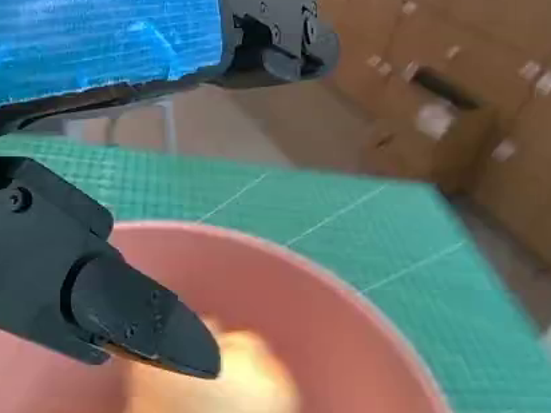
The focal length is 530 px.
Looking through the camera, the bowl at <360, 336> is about 0.243 meters away.
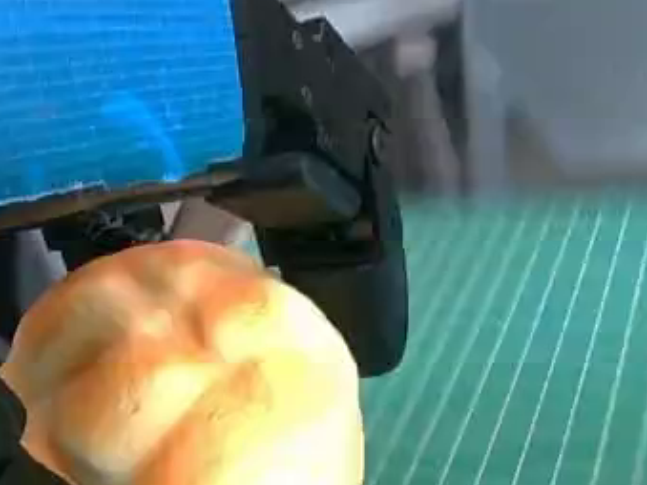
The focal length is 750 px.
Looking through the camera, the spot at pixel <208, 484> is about 0.109 meters away.
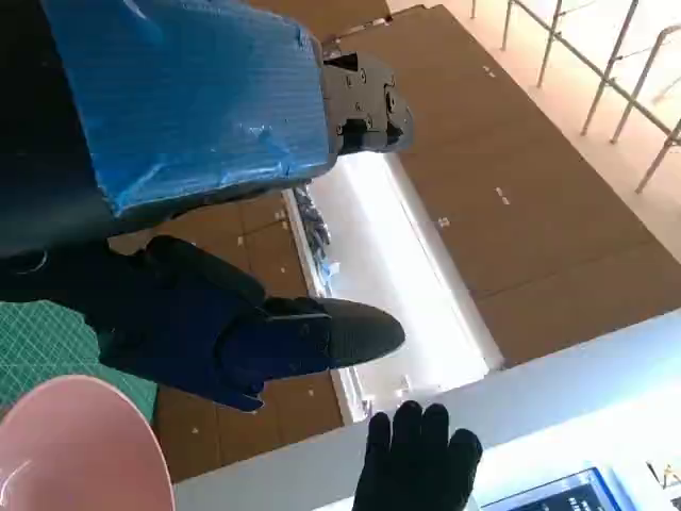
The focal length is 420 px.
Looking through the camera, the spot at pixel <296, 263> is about 2.124 meters away.
